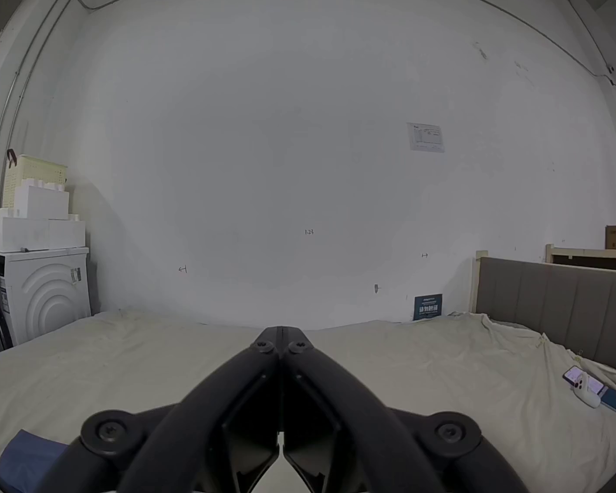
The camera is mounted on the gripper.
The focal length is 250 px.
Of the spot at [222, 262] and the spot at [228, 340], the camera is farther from the spot at [222, 262].
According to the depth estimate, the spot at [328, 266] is 119.8 centimetres from the camera.
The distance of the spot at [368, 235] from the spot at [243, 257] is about 62.0 centimetres.
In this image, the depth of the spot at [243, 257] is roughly 117.4 centimetres.
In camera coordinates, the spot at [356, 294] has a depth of 121.3 centimetres.
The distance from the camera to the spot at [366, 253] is 120.7 centimetres.
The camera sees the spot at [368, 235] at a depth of 120.2 centimetres.
